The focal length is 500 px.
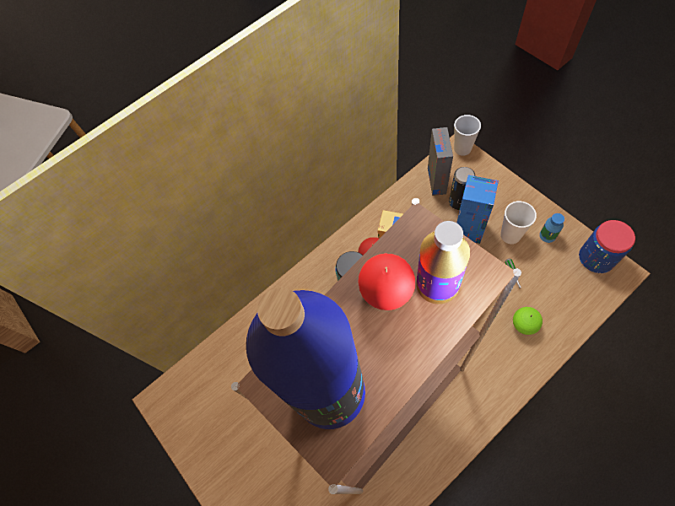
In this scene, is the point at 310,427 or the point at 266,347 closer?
the point at 266,347

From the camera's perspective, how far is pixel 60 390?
1.937m

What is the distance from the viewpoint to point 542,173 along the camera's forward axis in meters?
2.152

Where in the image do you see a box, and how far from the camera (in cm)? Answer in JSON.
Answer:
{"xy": [440, 161], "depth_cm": 124.4}

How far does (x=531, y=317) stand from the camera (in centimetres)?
114.8

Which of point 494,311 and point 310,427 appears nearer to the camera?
point 310,427

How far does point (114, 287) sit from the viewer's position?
1.306m

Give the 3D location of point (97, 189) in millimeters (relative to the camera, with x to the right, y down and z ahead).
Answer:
(-511, -136, 1055)

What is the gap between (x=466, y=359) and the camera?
1077mm

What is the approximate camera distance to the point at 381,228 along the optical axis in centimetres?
131.2

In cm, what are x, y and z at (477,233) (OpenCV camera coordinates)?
(35.7, -5.1, 126.5)

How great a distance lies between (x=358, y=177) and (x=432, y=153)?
54.1cm

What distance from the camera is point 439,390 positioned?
1150 mm

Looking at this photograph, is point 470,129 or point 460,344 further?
point 470,129

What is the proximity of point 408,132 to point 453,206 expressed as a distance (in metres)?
1.062

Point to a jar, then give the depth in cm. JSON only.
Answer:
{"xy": [607, 246], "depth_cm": 113.8}

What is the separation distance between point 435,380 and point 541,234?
0.604 metres

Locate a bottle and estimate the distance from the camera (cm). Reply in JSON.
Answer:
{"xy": [552, 228], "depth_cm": 123.3}

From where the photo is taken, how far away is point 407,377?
2.012 feet

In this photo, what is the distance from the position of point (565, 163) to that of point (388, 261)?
185.4cm

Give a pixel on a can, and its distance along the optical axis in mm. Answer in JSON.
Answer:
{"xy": [459, 186], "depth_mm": 1259}
